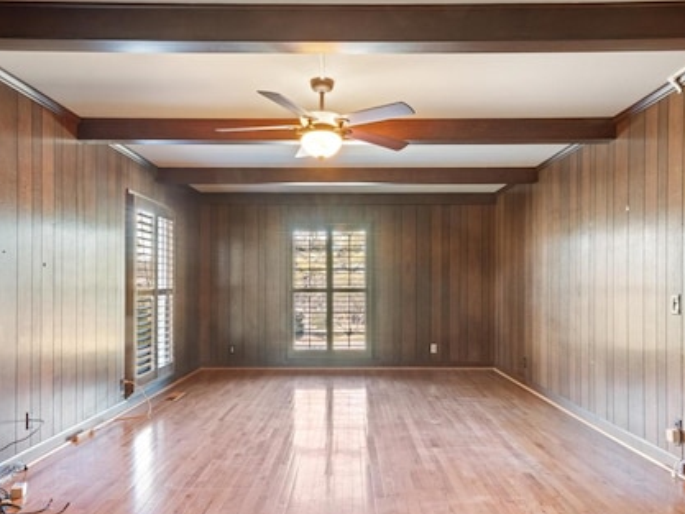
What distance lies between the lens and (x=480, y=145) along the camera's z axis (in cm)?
486

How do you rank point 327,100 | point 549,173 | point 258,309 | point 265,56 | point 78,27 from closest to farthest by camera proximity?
point 78,27 < point 265,56 < point 327,100 < point 549,173 < point 258,309

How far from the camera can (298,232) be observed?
7.98 metres

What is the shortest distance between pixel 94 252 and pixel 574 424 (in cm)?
454

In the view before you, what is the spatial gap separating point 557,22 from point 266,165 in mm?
3902

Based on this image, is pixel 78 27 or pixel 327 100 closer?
pixel 78 27

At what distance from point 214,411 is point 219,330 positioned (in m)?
2.76

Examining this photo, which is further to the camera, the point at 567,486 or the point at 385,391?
the point at 385,391

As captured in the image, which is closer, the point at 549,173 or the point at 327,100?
the point at 327,100

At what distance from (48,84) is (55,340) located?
186 cm

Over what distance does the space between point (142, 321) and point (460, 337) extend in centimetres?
459

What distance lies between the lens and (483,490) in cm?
322

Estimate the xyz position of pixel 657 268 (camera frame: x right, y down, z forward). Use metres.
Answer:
(2.22, 0.09, 3.92)

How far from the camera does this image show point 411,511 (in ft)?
9.50

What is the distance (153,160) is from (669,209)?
4860mm

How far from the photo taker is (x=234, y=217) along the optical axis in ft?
26.1

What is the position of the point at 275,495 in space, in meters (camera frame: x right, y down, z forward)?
(-0.40, 1.41, 3.08)

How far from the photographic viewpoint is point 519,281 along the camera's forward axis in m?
7.09

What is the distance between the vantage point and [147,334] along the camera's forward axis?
576 cm

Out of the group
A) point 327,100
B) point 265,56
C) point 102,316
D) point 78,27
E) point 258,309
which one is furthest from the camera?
point 258,309

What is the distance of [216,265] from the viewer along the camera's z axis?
7.92m

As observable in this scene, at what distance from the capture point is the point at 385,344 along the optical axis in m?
7.96

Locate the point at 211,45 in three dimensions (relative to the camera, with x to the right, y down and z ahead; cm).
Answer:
(-66, -105, 270)
